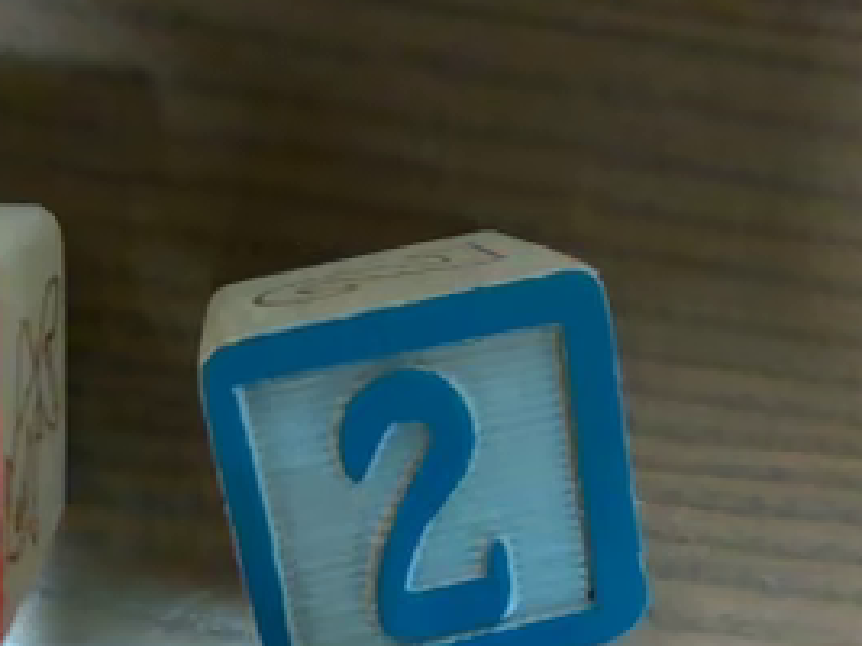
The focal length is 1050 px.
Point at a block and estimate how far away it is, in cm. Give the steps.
Pixel: (414, 411)
Opposite edges: (229, 511), (624, 427)
Size in the image = sqrt((624 - 229)^2 + (511 - 427)^2) = 404 px
Actual size ≈ 2.9 cm
Depth = focal length * actual size / size in the image = 1050 * 2.9 / 404 = 7.5 cm
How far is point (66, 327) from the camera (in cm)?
10.0
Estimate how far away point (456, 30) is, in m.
0.098
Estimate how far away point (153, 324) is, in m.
0.101
